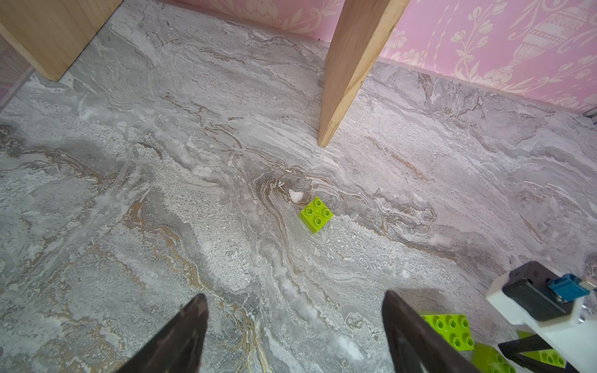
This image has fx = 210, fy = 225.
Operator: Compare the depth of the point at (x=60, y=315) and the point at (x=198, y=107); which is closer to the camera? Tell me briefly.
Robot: The point at (x=60, y=315), it seems.
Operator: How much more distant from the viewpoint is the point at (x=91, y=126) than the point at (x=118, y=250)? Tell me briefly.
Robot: The point at (x=91, y=126) is 4.6 centimeters farther back.
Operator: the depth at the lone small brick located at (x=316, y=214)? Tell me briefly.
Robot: Its depth is about 26.9 centimeters.
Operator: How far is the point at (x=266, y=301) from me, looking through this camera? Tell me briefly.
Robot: Roughly 23.8 centimeters.
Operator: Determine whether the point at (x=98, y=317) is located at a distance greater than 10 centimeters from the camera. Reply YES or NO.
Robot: YES
